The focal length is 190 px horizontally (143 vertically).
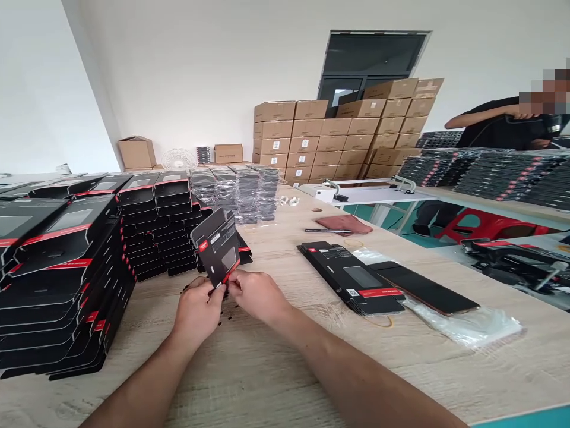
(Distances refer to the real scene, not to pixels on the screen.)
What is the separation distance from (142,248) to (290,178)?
2.465 m

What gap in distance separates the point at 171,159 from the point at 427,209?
8.472ft

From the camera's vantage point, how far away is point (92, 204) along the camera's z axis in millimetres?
229

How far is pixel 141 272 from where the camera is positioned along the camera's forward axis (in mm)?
386

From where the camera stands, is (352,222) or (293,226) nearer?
(293,226)

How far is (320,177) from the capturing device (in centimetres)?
286.9

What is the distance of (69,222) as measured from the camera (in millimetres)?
169

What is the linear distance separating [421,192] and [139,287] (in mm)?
1652

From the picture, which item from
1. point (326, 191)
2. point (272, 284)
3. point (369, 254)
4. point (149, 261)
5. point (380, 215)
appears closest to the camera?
point (272, 284)

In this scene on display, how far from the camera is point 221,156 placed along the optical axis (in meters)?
2.189

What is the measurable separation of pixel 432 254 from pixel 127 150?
2505 mm

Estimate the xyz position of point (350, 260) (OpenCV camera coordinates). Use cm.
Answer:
(14.6, 15.5, 56.7)

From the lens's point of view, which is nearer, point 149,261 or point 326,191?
point 149,261

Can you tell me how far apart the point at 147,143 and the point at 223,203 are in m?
1.903

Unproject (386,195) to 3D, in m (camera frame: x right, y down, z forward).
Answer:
(0.570, -0.157, 1.457)

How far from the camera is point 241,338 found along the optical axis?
330 millimetres

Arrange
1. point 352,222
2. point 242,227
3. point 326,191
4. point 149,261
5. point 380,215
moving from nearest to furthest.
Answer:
point 149,261 < point 242,227 < point 352,222 < point 326,191 < point 380,215

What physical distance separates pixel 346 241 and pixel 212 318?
0.530m

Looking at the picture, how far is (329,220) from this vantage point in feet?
2.765

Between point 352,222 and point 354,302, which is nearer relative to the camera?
point 354,302

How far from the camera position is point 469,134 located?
1.992 meters

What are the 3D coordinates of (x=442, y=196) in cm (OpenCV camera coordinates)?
(82.7, -14.0, 146.3)

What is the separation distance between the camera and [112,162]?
61.48 inches
